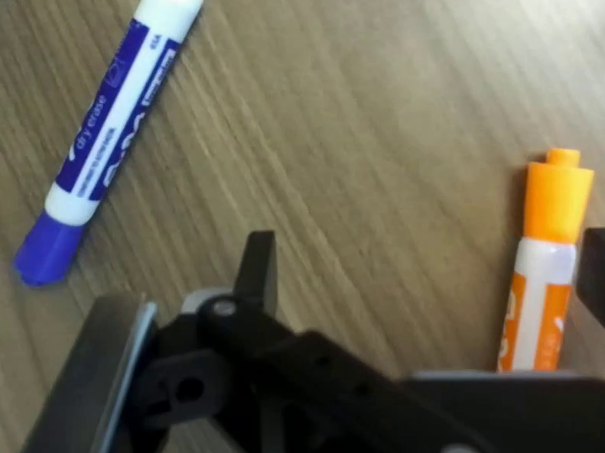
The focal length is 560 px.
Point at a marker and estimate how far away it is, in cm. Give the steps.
Position in the image: (168, 7)
Endpoints: (82, 123), (128, 146)
Size in the image = sqrt((128 - 82)**2 + (146 - 123)**2) = 51 px
Physical size ~ 1.7 cm
Distance from the camera = focal length * physical size / size in the image = 560 * 1.7 / 51 = 18.7 cm
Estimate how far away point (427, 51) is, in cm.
18.5
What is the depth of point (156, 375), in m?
0.108
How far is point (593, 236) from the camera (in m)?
0.153
